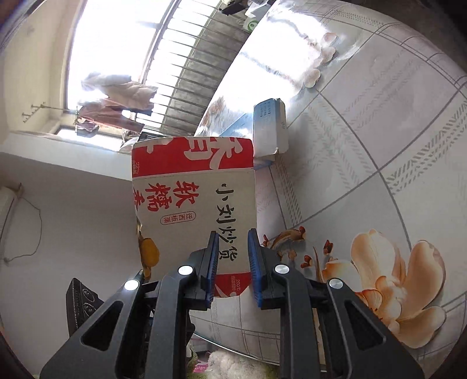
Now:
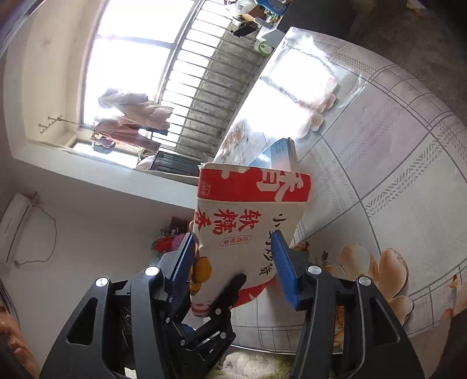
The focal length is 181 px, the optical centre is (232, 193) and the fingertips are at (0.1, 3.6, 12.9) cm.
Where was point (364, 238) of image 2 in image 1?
[386, 225]
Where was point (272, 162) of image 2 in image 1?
[254, 127]
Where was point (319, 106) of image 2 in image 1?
[314, 61]
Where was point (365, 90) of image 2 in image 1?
[372, 41]
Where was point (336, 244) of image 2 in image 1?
[345, 232]
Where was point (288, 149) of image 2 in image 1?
[275, 111]
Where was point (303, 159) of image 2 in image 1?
[296, 120]
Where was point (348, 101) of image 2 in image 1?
[352, 53]
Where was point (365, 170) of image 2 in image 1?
[383, 131]
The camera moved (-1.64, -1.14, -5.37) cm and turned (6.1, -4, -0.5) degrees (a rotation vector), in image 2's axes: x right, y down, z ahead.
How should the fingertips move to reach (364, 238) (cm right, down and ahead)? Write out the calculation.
Match in image 1: (386, 225)
Lens distortion: too large to triangulate
Estimated depth ≈ 12.2 cm
Right of the camera ≈ 11.5 cm
Down from the camera ≈ 4.0 cm
From the fingertips = (right, down, depth) - fingertips = (11.5, 4.0, 12.2) - (0.1, 3.6, 12.9) = (11.4, 0.4, -0.7) cm
Would closing now pinch that exact spot? no
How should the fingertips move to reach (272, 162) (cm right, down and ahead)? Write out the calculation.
Match in image 1: (254, 127)
Lens distortion: too large to triangulate
Estimated depth ≈ 24.8 cm
Right of the camera = (x - centre x) * depth / focal length = (272 - 232) * 24.8 / 181 = 5.5 cm
Down from the camera = (y - centre y) * depth / focal length = (162 - 193) * 24.8 / 181 = -4.2 cm
From the fingertips = (right, down, depth) - fingertips = (5.5, -4.2, 24.8) - (0.1, 3.6, 12.9) = (5.4, -7.8, 11.9) cm
Would closing now pinch that exact spot? no
